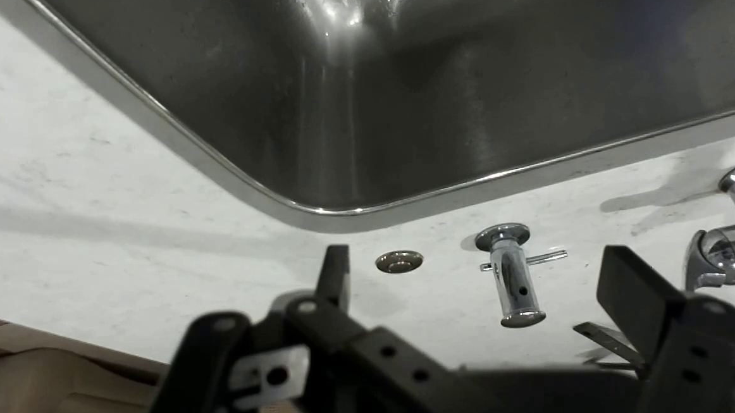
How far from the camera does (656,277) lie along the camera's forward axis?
13.0 centimetres

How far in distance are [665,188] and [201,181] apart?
1.194 feet

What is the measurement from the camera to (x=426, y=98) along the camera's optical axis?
0.430m

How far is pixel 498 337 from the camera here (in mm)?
734

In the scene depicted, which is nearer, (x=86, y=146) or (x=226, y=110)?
(x=86, y=146)

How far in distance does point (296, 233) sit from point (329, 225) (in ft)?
0.092

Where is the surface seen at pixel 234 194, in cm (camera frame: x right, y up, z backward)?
(-9.7, 0.9, -34.4)

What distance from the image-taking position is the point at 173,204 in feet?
1.135

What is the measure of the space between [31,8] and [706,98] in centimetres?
42.5

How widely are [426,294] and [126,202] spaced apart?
0.332 meters

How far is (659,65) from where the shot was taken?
1.191ft

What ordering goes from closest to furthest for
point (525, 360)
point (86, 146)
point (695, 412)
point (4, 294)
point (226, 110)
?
point (695, 412) < point (86, 146) < point (226, 110) < point (4, 294) < point (525, 360)

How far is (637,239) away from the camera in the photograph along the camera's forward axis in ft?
1.490

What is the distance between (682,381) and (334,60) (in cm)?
42.8

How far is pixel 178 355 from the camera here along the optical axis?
9.8 centimetres

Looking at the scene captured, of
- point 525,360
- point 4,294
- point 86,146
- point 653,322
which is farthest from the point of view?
point 525,360

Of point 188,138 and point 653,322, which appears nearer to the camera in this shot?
point 653,322

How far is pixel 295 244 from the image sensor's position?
41.2 centimetres

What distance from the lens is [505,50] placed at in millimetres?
421

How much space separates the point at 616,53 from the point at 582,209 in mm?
132

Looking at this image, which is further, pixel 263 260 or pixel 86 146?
pixel 263 260

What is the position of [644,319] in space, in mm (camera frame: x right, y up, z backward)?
(79, -32, -130)

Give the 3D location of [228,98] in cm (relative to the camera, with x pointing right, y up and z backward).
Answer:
(-10.4, 8.1, -35.3)
